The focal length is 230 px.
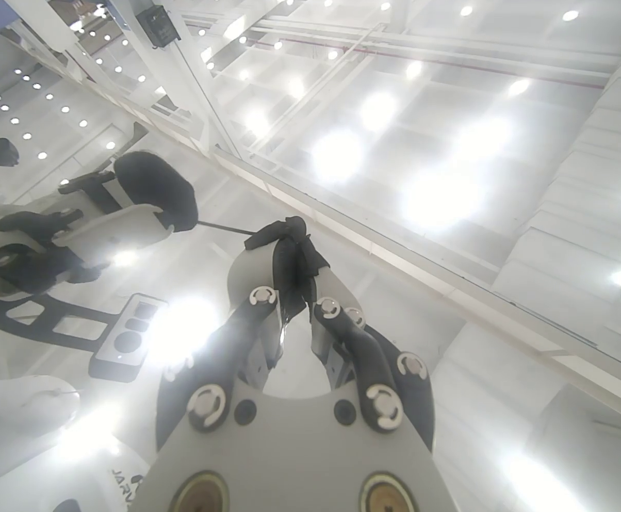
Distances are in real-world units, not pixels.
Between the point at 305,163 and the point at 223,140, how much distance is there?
287.0cm

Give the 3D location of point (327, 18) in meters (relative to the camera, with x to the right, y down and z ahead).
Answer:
(0.384, -5.787, 5.405)

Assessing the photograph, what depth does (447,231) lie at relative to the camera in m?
4.081

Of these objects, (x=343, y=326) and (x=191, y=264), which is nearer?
(x=343, y=326)

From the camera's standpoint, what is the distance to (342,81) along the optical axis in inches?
195.02

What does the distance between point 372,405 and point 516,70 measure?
6.255m

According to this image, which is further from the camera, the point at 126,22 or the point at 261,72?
the point at 261,72

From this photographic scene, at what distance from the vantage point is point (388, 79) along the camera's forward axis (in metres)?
4.669

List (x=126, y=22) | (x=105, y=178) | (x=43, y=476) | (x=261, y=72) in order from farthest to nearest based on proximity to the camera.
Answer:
(x=261, y=72)
(x=126, y=22)
(x=43, y=476)
(x=105, y=178)

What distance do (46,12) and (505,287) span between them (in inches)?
366.37

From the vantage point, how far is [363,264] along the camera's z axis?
4632 millimetres

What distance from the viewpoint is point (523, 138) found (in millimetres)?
3956

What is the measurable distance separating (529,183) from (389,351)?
529.3 cm

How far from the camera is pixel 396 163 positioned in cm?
436.9

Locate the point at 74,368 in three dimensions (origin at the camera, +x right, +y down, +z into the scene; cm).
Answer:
(-479.8, 226.2, 448.7)

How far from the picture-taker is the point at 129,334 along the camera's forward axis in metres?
0.187

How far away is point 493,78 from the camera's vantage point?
4221 mm
